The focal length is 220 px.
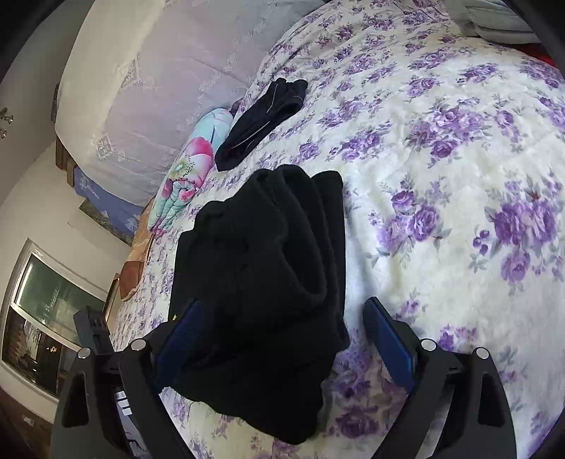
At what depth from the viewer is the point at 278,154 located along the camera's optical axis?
0.995 feet

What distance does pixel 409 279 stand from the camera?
0.312 ft

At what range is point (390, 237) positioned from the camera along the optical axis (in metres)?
0.115

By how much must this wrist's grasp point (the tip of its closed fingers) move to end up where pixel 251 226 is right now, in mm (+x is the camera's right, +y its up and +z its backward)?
(-21, 45, -4)

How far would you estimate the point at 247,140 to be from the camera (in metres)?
0.430

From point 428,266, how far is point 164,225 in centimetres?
85.0

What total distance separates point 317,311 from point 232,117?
0.888 metres

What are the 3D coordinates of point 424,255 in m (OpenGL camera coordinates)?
(0.072, -0.008, -0.094)

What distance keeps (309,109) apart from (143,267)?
85.4 cm

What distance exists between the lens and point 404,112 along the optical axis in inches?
6.04

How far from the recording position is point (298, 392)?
0.091 meters

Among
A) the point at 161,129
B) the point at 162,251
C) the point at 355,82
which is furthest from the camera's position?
the point at 161,129

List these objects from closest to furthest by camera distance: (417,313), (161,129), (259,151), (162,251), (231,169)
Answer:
(417,313), (259,151), (231,169), (162,251), (161,129)

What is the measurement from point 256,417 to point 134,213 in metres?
1.690

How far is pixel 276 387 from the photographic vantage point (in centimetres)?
9.5

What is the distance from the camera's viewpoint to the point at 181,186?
57.6cm

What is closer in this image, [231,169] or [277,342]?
[277,342]

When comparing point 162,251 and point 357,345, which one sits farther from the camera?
point 162,251

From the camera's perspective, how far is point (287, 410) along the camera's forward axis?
88 mm

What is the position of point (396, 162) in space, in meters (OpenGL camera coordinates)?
(0.082, 0.057, -0.137)

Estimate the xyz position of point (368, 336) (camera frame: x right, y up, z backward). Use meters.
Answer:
(0.041, -0.047, -0.093)

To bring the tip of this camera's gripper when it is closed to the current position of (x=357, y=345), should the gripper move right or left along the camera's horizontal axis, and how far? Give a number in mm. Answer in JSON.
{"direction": "right", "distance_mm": 36}

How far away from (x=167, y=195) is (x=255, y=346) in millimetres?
670

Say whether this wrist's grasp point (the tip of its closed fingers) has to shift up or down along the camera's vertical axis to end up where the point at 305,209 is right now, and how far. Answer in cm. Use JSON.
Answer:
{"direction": "up", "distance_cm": 5.5}

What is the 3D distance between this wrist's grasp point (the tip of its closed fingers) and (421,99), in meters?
0.213

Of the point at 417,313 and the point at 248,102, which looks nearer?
the point at 417,313

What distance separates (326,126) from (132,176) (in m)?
1.215
